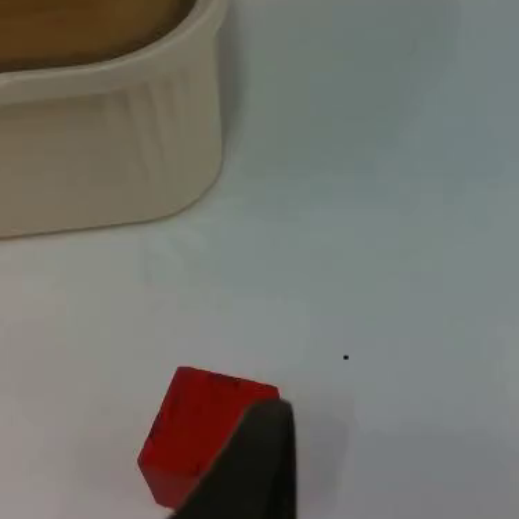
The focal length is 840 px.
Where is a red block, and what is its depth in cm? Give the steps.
Pixel: (204, 406)
Edge pixels: (144, 475), (233, 378)
Size in pixels = √((233 - 144)² + (475 - 378)²) = 132 px
Actual size ≈ 5.6 cm
Distance = focal length × actual size / size in pixels = 840 × 5.6 / 132 = 35.6 cm
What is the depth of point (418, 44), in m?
0.622
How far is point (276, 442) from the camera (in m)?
0.099
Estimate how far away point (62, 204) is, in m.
0.487
